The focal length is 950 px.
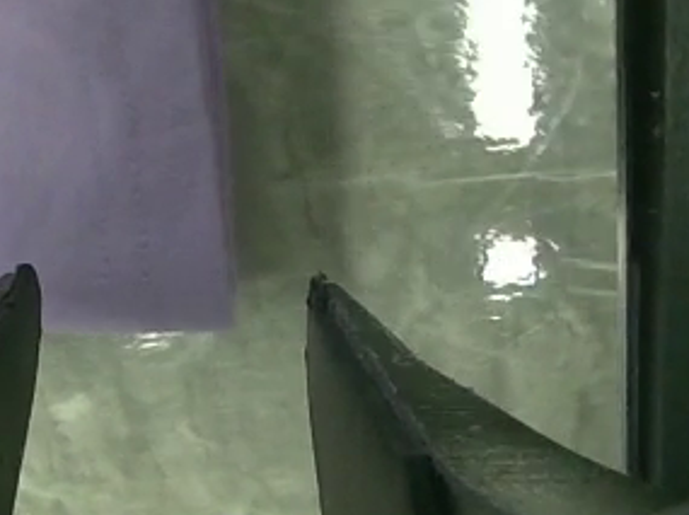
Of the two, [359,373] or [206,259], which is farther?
[206,259]

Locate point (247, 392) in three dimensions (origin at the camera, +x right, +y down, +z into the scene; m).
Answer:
(-0.019, 0.026, 0.183)

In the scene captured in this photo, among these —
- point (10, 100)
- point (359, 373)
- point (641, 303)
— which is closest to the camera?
point (359, 373)

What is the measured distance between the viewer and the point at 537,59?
0.530ft

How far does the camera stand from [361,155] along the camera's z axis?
0.545 ft

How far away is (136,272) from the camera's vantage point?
0.172 meters

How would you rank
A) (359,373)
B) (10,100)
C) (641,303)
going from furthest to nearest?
(641,303) > (10,100) > (359,373)

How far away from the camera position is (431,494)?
0.076m

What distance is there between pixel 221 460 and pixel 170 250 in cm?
4.5

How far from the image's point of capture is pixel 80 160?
0.535 feet

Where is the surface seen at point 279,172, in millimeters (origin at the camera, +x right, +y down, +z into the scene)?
(-12, -15, 166)

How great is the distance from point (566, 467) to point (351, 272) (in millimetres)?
93

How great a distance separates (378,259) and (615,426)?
0.186 feet

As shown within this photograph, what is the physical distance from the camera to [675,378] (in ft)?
0.604

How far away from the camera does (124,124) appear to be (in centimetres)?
16.1

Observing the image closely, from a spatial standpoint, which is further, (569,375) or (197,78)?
(569,375)

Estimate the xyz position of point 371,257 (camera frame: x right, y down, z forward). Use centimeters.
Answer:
(0.4, 0.0, 17.4)

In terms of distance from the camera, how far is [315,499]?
7.58 inches

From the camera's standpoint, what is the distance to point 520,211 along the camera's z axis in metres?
0.172

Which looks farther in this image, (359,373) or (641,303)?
(641,303)

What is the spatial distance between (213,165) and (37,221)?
1.35 inches

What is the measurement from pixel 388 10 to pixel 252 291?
0.183ft

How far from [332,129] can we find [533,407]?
0.218 feet
